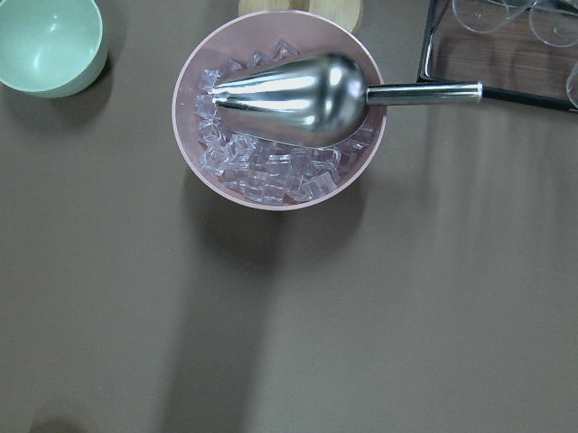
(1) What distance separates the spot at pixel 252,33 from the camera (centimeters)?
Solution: 42.1 centimeters
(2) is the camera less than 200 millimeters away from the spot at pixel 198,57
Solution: Nope
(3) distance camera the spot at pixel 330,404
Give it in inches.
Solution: 16.6 inches
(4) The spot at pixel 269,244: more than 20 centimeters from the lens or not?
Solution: Yep
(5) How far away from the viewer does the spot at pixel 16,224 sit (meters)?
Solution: 0.468 meters
